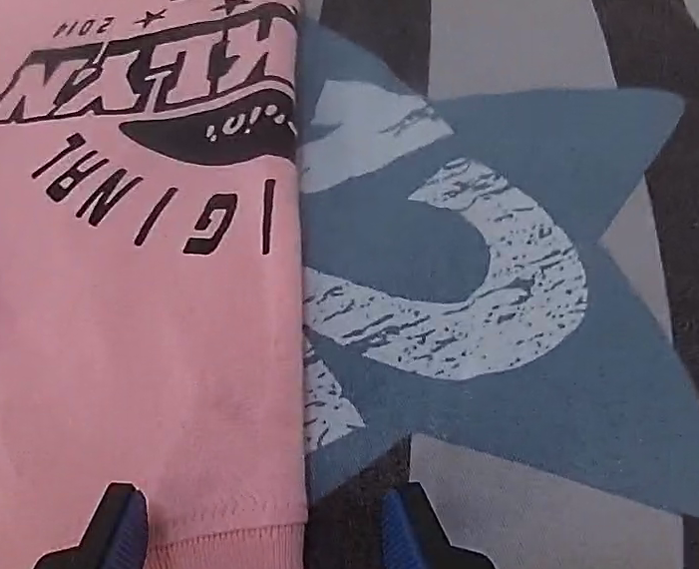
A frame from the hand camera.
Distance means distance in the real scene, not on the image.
The distance of point 264,187 from point 218,519 is about 8.9 centimeters.
Out of point 218,519 and point 613,261, the one further from the camera is point 613,261.
From the camera's viewpoint, the farther of point 516,240 and point 37,512 is point 516,240.
The camera sees point 677,134 at a depth of 16.6 centimeters.
Point 516,240 and point 677,134 sit about 6.9 centimeters from each other.
Point 222,137 sits 18.0 centimeters from the camera.
The straight-line distance between point 222,137 and point 613,261 is 11.5 centimeters.
From where the picture was taken, point 264,187 is about 16.6 centimeters away.
